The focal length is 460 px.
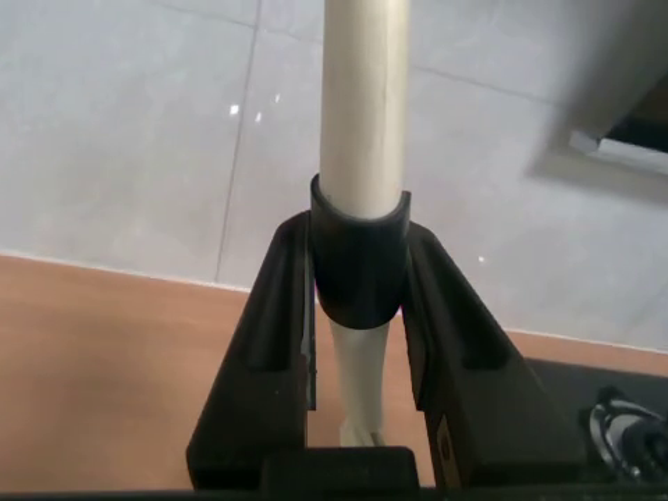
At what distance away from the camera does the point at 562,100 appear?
2.003ft

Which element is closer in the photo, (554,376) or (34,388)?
(34,388)

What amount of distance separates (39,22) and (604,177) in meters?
0.779

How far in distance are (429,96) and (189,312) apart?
0.446 m

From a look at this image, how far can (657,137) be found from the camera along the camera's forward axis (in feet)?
1.799

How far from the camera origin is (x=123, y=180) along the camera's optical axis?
61.9 centimetres

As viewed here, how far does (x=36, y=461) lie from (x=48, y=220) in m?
0.358

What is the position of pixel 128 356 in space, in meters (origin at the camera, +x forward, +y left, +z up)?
(0.559, 0.259, -0.134)

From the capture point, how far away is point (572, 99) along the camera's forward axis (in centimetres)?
61.1

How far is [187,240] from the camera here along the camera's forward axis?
0.690 metres

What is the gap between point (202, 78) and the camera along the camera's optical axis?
54.9cm

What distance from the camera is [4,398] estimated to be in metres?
0.470

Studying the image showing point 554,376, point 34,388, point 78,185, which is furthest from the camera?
point 554,376

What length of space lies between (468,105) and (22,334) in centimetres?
63.5

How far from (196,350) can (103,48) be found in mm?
389

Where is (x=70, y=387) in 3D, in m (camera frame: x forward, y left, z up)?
(0.503, 0.303, -0.157)

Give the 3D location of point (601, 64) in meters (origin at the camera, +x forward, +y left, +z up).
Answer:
(0.588, -0.345, 0.240)

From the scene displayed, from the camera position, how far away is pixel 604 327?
36.01 inches

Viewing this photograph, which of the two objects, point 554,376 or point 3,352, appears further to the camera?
point 554,376

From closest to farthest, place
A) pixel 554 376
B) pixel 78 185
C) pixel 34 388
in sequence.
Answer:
pixel 34 388 → pixel 78 185 → pixel 554 376

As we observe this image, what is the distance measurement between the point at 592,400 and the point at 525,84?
1.706 feet

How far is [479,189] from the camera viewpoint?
2.237ft

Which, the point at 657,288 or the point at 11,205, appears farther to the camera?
the point at 657,288
